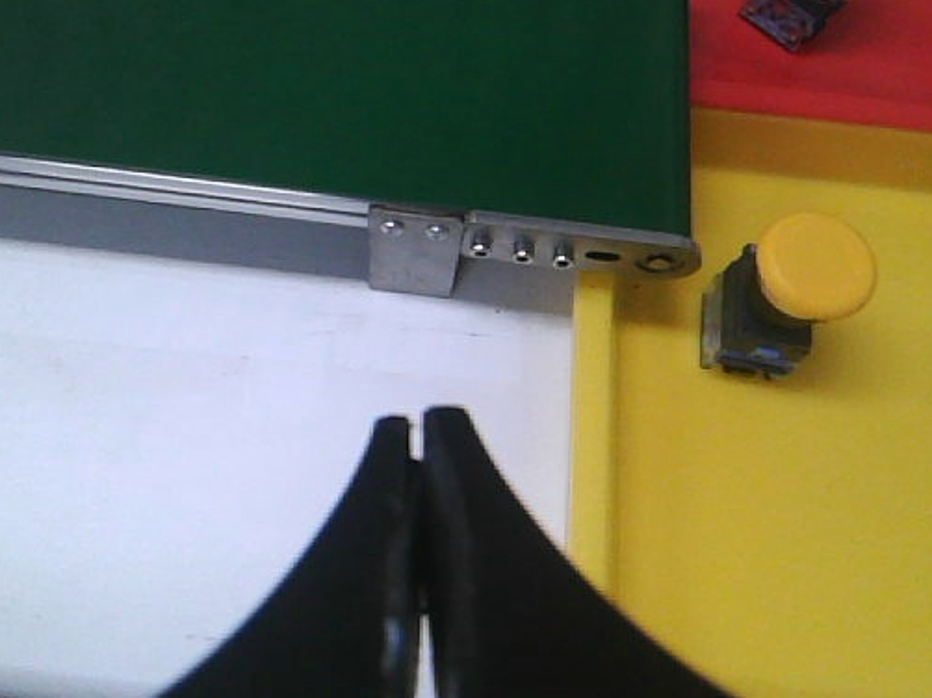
You point straight at the yellow tray seen at (804, 529) after moving 0.137 m to the right and 0.145 m down.
I need to move sideways to line up with the red tray seen at (916, 56), and the move is 0.228 m to the right.
Distance from the fingertips to the yellow button: 0.222 m.
In the pointing direction, the distance still to close between the jaws and the red tray seen at (916, 56) is 0.334 m.
The along-axis distance from the fingertips to the yellow tray seen at (804, 529) works out to 0.177 m.
